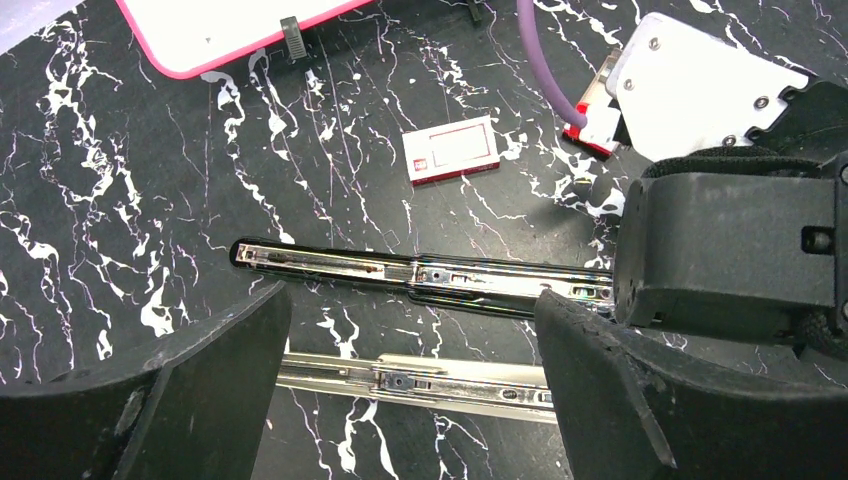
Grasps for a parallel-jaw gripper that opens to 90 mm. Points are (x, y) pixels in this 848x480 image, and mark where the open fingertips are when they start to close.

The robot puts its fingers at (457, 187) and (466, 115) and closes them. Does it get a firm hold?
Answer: Yes

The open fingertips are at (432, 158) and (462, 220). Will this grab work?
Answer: No

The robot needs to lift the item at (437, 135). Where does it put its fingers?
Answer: [[444, 118], [459, 189]]

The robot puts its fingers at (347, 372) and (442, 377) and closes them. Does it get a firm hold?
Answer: No

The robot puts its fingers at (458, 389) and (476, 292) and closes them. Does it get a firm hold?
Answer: No

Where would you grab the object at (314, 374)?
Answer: [[407, 419], [413, 343]]

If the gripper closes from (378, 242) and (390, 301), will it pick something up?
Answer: Yes

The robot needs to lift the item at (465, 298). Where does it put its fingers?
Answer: [[391, 309], [402, 243]]

